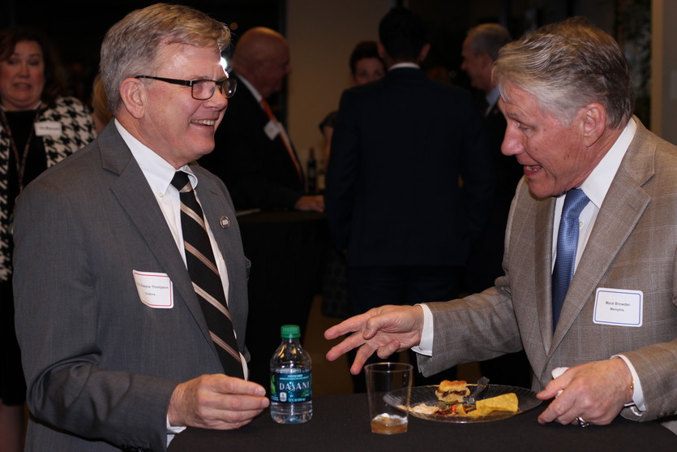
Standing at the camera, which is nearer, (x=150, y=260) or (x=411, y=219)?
(x=150, y=260)

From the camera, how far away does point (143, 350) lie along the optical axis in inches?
76.4

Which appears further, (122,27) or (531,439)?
(122,27)

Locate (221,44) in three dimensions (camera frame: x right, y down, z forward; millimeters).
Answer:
(-324, -503, 2248)

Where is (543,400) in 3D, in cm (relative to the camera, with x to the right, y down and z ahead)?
(46, 39, 183)

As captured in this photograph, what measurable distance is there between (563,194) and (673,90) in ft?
12.0

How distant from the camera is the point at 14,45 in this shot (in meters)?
4.42

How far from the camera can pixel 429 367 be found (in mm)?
2217

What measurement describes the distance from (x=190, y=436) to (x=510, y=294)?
109 centimetres

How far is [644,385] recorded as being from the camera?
1.73 metres

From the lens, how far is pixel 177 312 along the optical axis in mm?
1969

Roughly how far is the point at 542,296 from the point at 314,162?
5.39m

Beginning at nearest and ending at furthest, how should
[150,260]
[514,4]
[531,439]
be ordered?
1. [531,439]
2. [150,260]
3. [514,4]

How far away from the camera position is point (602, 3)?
30.0ft

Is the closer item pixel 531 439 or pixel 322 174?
pixel 531 439

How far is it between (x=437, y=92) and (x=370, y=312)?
2.34 metres

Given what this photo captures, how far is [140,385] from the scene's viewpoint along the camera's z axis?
1771 millimetres

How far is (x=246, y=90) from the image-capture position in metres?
4.85

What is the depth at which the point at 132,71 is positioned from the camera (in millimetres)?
2100

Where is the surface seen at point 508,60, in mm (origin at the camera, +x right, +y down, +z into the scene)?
(439, -427, 2092)

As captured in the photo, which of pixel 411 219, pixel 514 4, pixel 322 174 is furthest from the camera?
pixel 514 4

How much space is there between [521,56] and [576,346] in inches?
29.3

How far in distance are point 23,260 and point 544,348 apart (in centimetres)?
130
